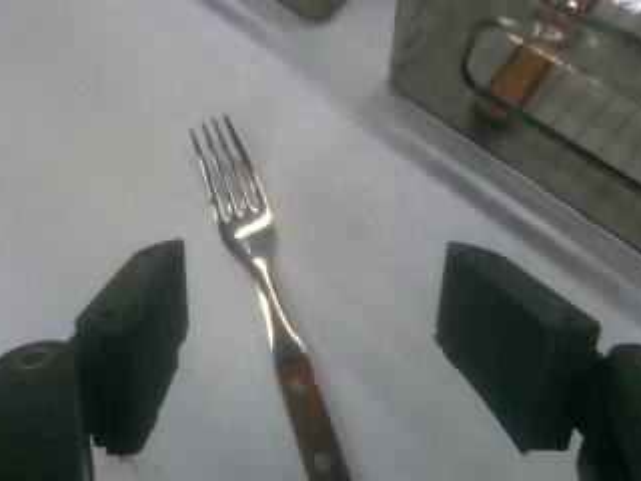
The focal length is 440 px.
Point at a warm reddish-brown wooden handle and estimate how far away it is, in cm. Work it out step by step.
Location: (325, 453)
Opposite edges: (293, 428), (327, 417)
Size in the image = √((327 - 293)² + (428 - 417)²) = 36 px
True size ≈ 1.3 cm
Depth = focal length · true size / size in the image = 440 · 1.3 / 36 = 15.9 cm
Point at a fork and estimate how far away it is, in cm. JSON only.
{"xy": [235, 189], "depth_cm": 19.7}
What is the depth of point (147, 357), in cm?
7.5
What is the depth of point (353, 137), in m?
0.196
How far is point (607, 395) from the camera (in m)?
0.062
